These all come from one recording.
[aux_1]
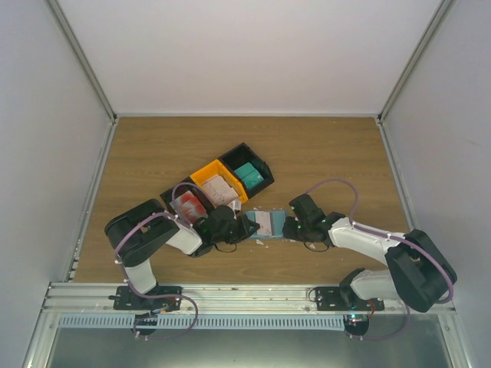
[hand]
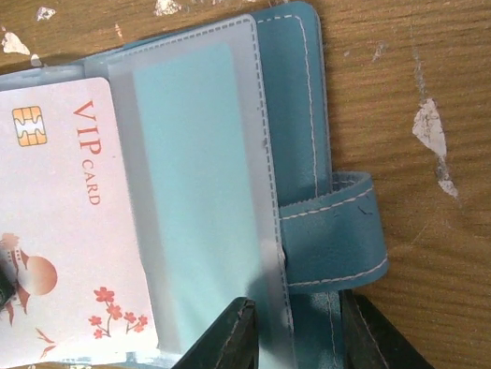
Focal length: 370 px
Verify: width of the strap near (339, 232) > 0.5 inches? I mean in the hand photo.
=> Yep.
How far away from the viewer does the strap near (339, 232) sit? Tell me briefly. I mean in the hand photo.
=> Close to 3.2 inches.
